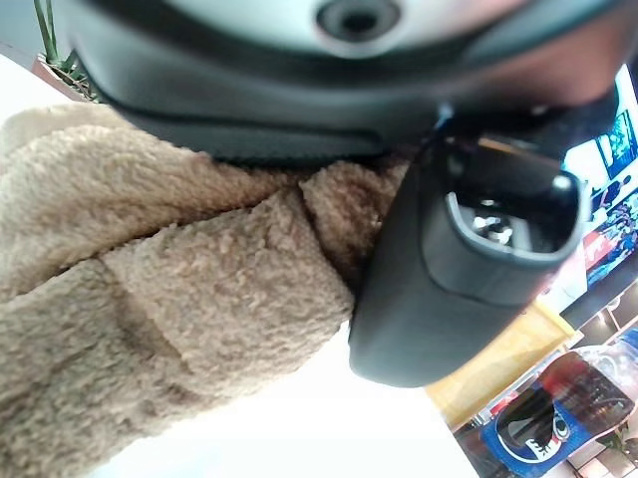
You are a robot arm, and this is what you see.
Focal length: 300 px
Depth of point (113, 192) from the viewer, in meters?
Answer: ~0.075 meters
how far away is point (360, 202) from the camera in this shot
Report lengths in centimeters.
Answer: ~7.3 centimeters
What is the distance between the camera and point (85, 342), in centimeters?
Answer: ~7.5 centimeters
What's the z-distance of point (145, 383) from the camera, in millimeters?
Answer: ~75 millimeters
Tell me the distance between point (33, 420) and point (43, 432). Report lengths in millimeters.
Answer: ~4 millimeters
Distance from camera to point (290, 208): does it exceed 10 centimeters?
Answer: no
